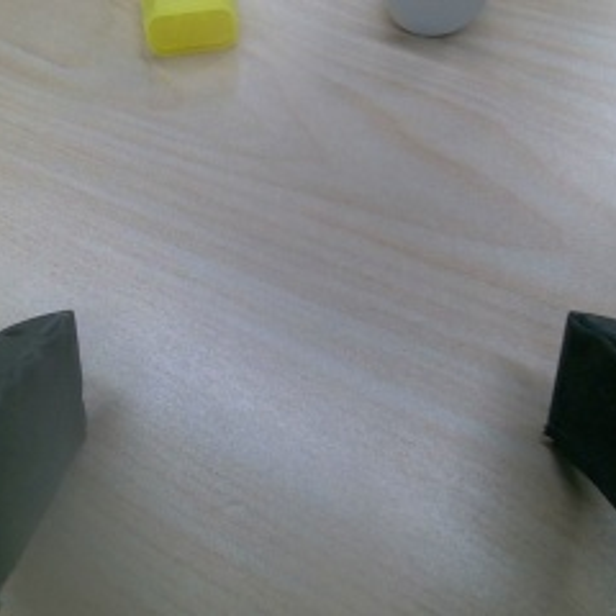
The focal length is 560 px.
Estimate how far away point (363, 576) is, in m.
0.089
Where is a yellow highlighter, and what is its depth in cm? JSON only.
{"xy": [191, 26], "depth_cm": 14.1}
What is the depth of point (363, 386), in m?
0.104
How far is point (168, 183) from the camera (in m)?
0.127
